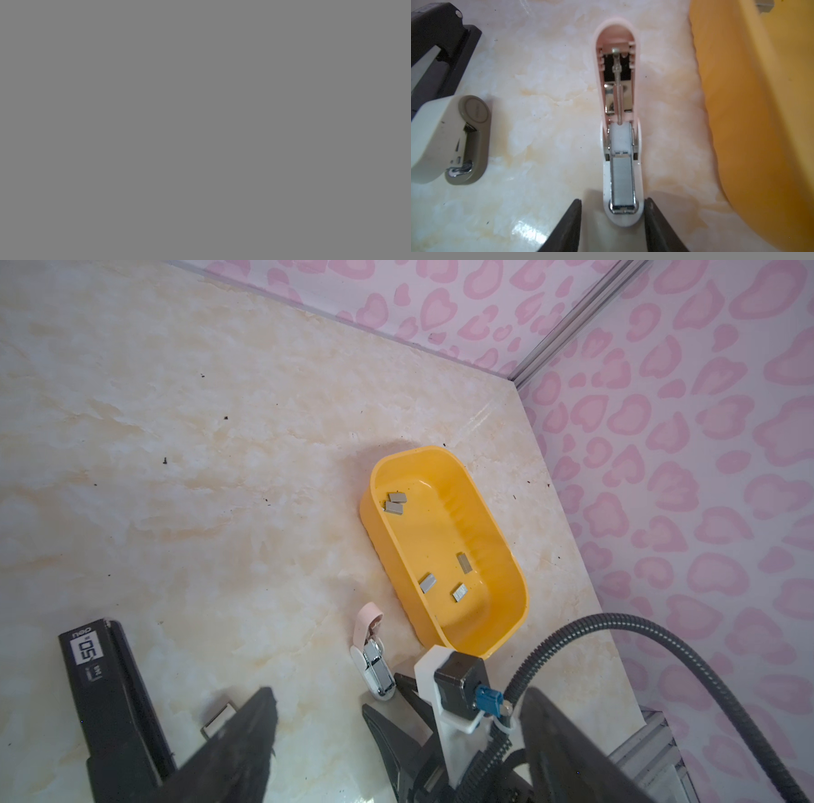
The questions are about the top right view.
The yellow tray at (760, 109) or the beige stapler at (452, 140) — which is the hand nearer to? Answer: yellow tray
